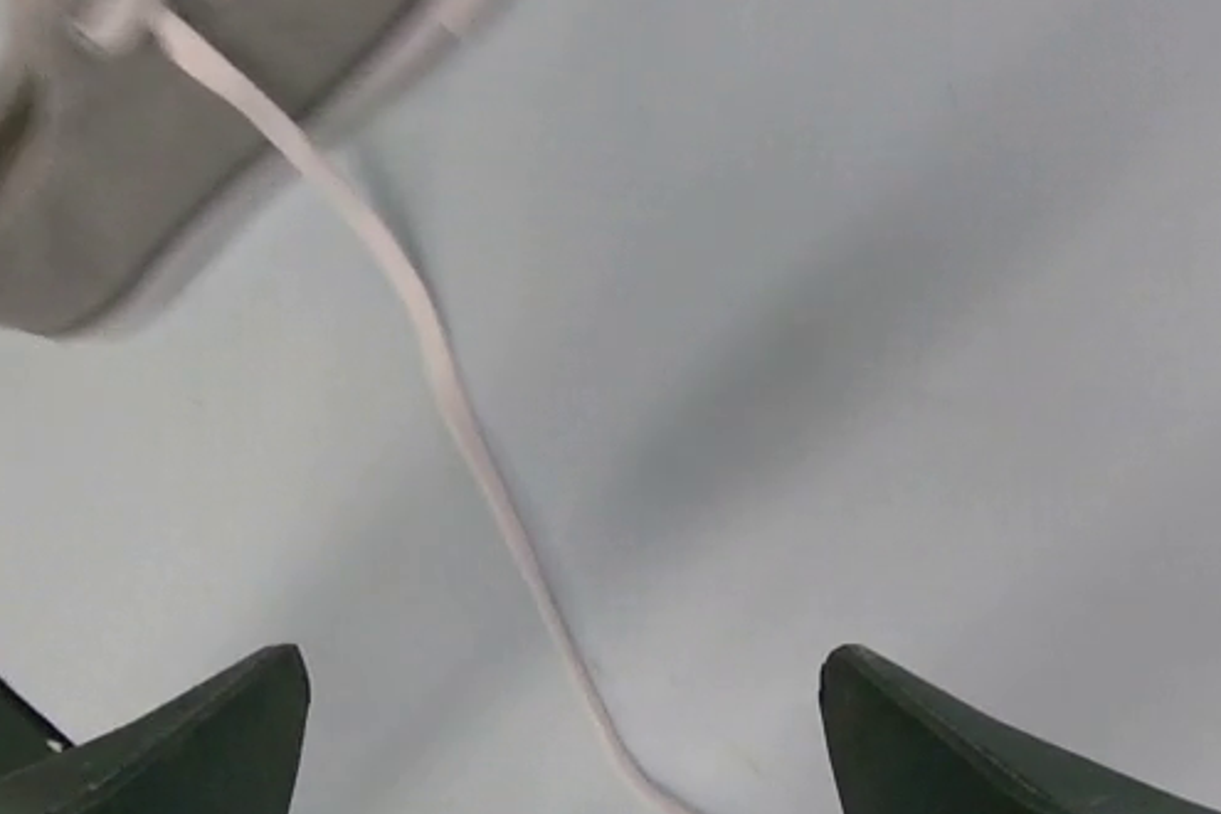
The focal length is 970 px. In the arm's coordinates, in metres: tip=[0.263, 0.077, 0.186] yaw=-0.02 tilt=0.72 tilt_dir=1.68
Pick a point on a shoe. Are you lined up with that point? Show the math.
Shoe: at (55, 210)
Spot straight below the gripper: (623, 509)
Gap right in the image ≈ -0.155 m
Gap up in the image ≈ 0.090 m
Image right, in the arm's axes = (cos(yaw), sin(yaw)) = (cos(-0.02), sin(-0.02)) = (1.000, -0.020)
Image up, in the arm's axes = (-sin(yaw), cos(yaw)) = (0.020, 1.000)
Move = gap right * image right + gap up * image up = -0.155 * (1.000, -0.020) + 0.090 * (0.020, 1.000) = (-0.153, 0.093) m
Target = tip + move = (0.263, 0.077) + (-0.153, 0.093) = (0.110, 0.170) m
Distance to move = sqrt((-0.153)^2 + 0.093^2) = 0.179 m
Lined up (within 0.02 m)? 0.179 >= 0.02, so no
